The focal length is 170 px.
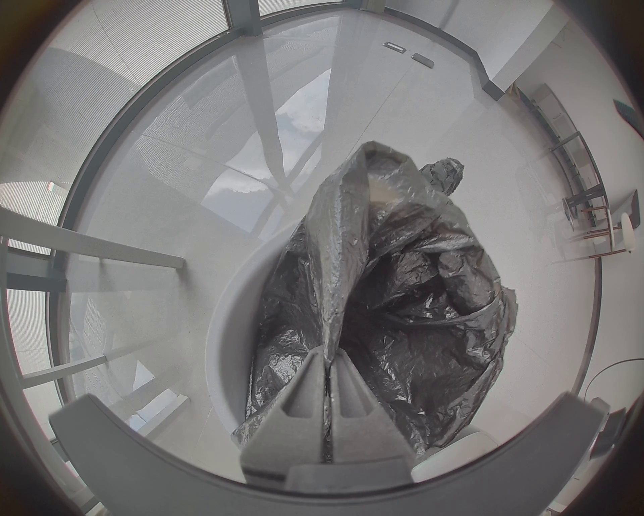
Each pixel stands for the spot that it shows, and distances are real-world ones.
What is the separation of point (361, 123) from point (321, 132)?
0.390 feet

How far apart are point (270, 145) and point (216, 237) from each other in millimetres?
251

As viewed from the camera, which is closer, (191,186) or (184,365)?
(184,365)

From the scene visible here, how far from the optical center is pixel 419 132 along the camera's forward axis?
1.335ft

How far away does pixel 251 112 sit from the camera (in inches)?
14.82

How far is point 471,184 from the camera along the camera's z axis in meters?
0.399

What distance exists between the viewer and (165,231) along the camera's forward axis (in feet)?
1.062

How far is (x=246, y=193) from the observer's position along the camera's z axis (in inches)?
13.70

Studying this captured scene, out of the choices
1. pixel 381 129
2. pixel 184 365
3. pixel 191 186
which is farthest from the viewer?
pixel 381 129

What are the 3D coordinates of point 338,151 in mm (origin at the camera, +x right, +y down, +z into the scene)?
(41, -259, 376)

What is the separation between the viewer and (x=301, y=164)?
36.5 cm

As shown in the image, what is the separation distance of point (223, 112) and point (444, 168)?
22.89 inches

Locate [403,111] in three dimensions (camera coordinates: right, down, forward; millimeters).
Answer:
(261, -468, 414)

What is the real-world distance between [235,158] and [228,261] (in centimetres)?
25.0

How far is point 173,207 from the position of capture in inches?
13.04

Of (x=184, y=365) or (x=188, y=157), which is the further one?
(x=188, y=157)

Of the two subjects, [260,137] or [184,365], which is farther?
[260,137]

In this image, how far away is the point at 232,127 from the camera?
1.204ft

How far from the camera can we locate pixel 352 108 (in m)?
0.399

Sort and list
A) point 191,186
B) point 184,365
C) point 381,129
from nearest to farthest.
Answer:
1. point 184,365
2. point 191,186
3. point 381,129

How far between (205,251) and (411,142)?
0.592 metres

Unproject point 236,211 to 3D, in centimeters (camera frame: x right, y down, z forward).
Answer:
(-18.0, -10.2, 34.2)

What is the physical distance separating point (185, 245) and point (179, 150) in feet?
0.950
